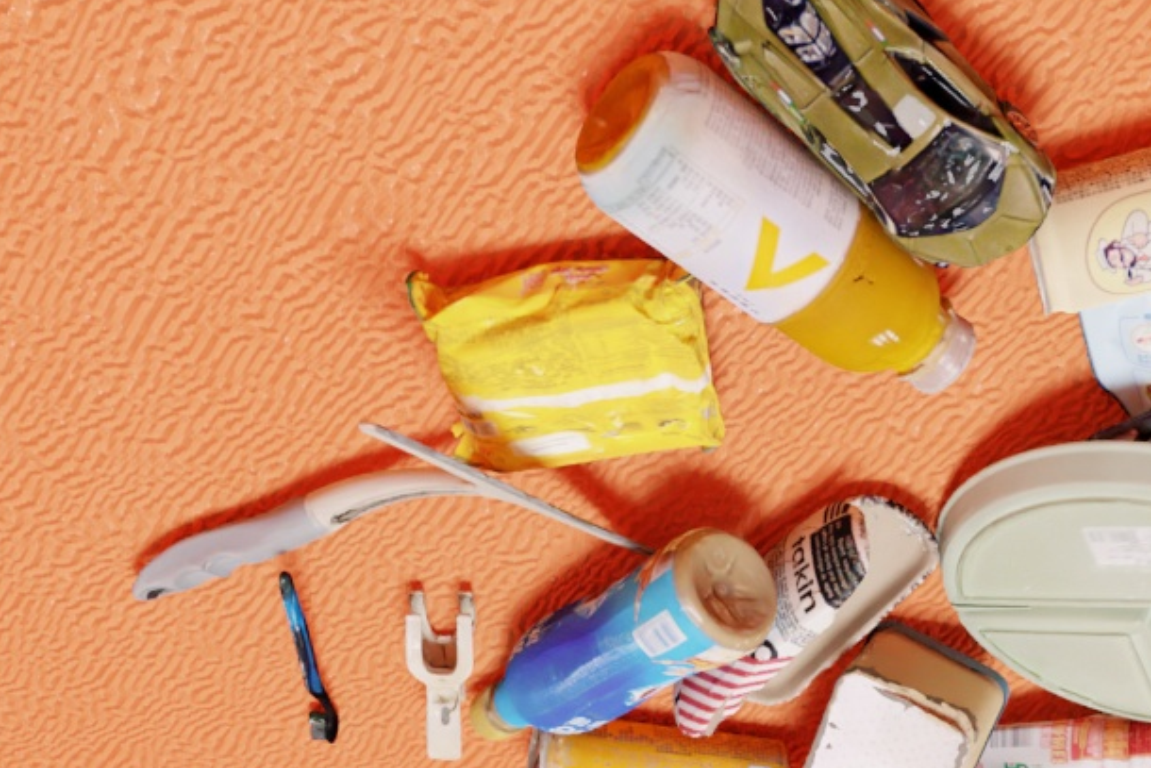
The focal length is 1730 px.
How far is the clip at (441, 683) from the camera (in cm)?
92.2
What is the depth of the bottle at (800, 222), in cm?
70.9
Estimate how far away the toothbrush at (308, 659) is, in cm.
90.5
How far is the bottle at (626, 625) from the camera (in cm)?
89.0
